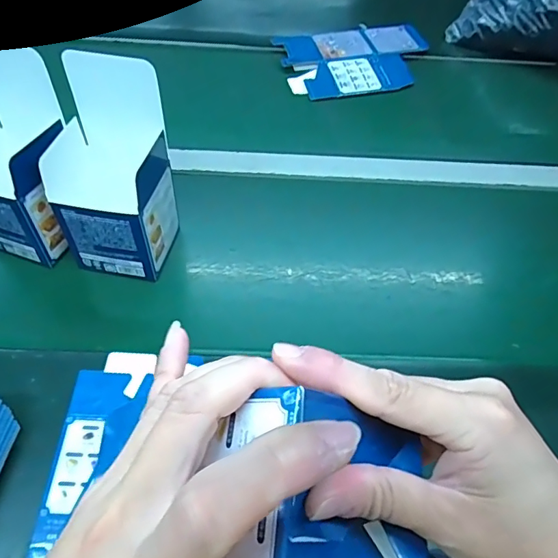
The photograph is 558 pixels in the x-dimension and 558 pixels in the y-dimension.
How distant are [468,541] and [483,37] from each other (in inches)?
29.94

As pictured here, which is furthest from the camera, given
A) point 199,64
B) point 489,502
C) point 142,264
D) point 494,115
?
point 494,115

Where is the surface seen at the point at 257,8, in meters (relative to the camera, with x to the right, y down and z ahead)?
(-0.036, -0.454, 0.789)

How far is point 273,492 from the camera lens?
0.110 metres

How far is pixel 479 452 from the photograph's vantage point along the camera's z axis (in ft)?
0.542

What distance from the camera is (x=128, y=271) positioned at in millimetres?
459

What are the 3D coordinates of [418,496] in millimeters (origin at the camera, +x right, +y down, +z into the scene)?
(52, 81, 174)

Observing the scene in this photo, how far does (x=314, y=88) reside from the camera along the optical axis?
0.661 meters

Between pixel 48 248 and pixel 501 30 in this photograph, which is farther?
pixel 501 30

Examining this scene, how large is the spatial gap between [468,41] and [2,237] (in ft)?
2.319

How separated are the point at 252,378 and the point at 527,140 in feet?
2.562

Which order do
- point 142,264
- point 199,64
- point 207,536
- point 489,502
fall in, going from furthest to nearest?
point 199,64
point 142,264
point 489,502
point 207,536

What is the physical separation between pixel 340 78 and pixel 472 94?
0.248 m

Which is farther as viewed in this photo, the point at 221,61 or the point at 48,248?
the point at 221,61

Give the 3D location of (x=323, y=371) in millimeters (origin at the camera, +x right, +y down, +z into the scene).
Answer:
(16, 34, 170)

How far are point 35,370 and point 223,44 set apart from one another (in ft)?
1.816

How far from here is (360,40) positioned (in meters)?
0.722

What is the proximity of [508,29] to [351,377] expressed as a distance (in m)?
0.741

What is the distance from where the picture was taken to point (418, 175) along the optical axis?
0.577m

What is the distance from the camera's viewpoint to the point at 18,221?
1.393ft

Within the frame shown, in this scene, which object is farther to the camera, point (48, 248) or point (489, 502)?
point (48, 248)

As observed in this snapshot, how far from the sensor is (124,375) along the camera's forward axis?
390mm

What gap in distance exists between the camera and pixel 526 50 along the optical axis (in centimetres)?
71.8
